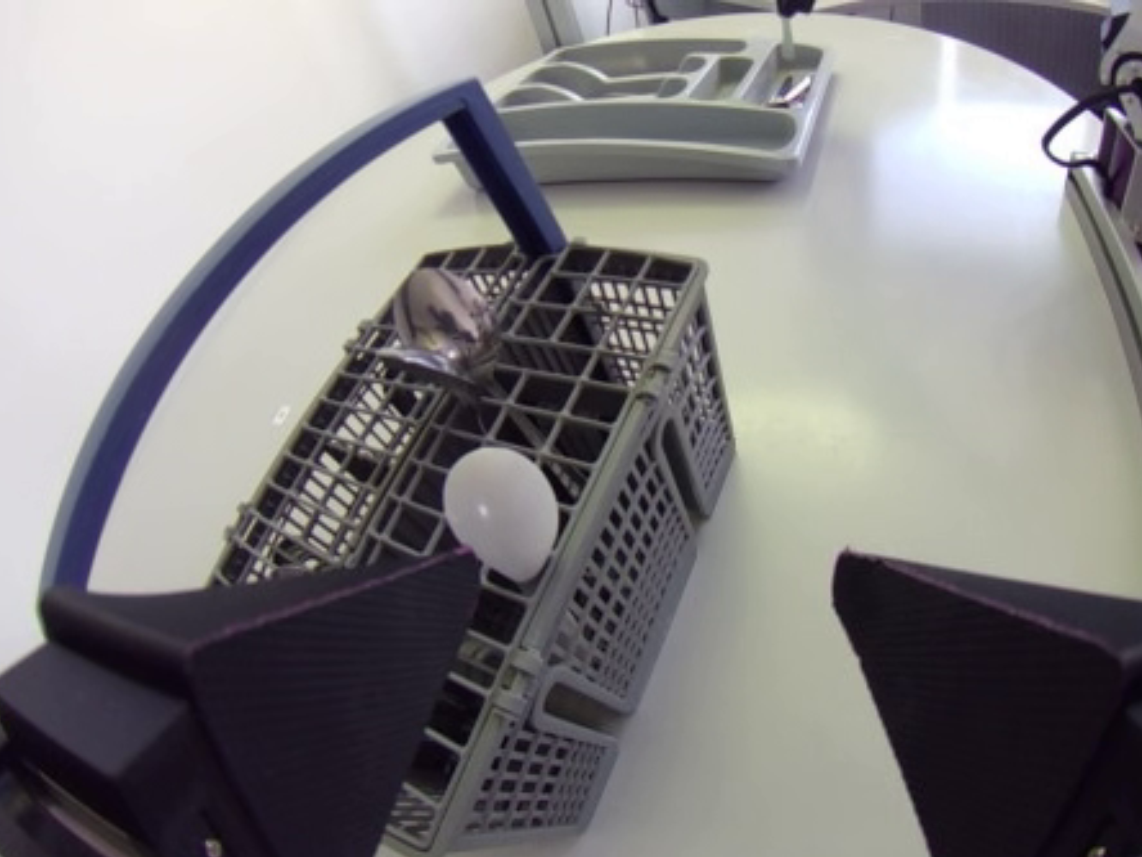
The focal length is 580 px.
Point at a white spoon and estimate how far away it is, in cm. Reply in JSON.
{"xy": [502, 505], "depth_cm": 13.3}
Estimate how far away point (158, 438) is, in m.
0.465
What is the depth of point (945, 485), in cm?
26.1
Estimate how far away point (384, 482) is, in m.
0.182
